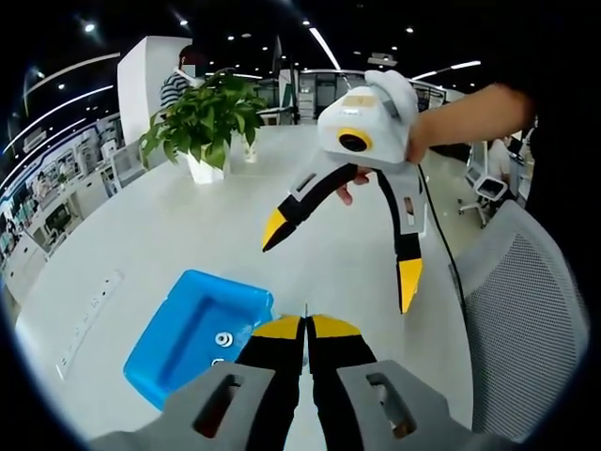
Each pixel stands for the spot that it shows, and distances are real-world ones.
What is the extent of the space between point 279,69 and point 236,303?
1870 mm

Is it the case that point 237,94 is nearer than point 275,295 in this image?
No

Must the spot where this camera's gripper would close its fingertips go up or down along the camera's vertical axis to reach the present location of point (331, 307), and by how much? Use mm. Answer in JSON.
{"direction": "down", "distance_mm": 43}

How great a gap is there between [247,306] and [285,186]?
1.184 ft

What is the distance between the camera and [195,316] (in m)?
0.21

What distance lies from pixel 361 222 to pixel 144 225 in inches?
20.49

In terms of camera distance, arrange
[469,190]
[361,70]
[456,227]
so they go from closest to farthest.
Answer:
[456,227]
[469,190]
[361,70]

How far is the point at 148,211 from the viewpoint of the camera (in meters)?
0.44

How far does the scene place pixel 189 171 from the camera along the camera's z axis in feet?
2.27

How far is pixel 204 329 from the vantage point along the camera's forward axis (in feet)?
0.65

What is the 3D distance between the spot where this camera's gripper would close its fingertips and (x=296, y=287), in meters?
0.15

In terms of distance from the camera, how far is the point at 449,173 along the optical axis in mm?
2996

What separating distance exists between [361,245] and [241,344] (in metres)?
0.24

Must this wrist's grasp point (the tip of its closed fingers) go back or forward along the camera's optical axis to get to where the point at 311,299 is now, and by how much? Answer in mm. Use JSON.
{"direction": "forward", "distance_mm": 130}

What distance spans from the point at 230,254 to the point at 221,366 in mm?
280

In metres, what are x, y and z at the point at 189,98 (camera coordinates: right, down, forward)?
(-0.333, -0.369, 0.411)

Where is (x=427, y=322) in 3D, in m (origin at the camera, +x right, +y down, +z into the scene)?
(0.159, 0.125, 0.200)

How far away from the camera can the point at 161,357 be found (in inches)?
5.81

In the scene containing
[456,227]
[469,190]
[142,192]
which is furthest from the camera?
[469,190]

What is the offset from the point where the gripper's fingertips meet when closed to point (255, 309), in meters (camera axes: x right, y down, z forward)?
(-0.061, 0.039, 0.098)

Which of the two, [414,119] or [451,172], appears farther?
[451,172]

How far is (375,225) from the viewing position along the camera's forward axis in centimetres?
37.0

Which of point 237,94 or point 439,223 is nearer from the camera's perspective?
point 237,94

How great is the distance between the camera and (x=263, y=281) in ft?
0.89

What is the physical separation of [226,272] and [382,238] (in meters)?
0.27

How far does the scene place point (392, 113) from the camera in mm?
125

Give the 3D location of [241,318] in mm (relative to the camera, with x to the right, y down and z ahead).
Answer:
(-78, 113, 218)
